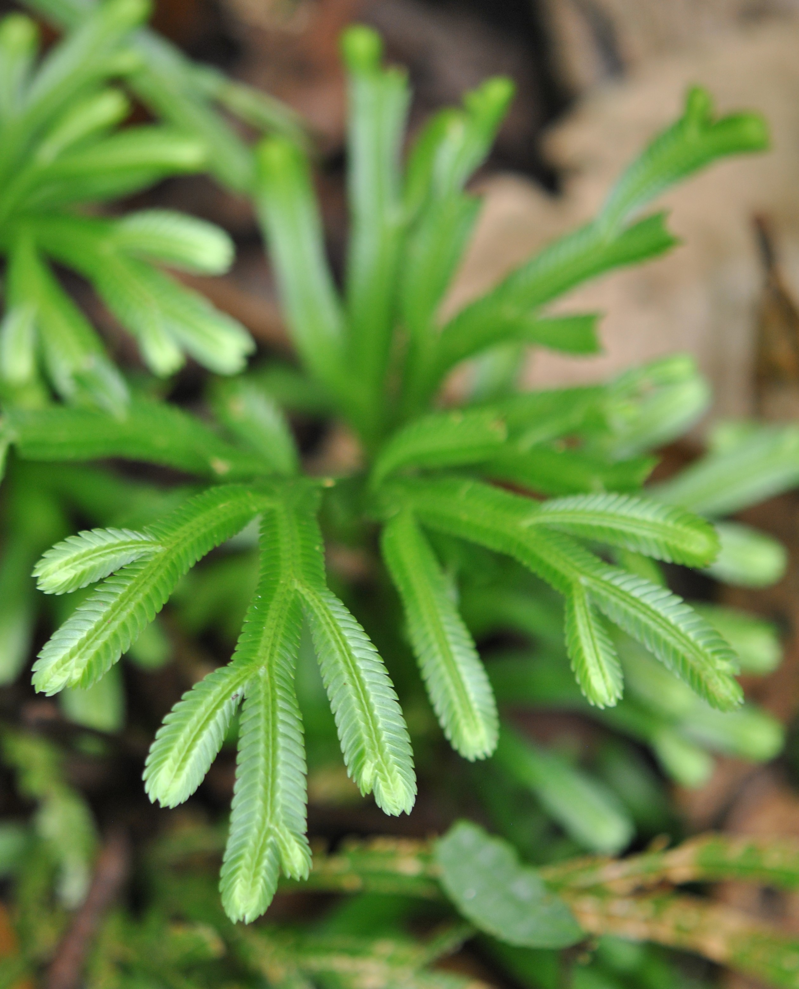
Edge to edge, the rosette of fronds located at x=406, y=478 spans 77 millimeters.
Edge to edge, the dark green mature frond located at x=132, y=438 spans 6 millimeters.
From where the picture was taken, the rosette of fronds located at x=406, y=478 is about 140 millimeters away.
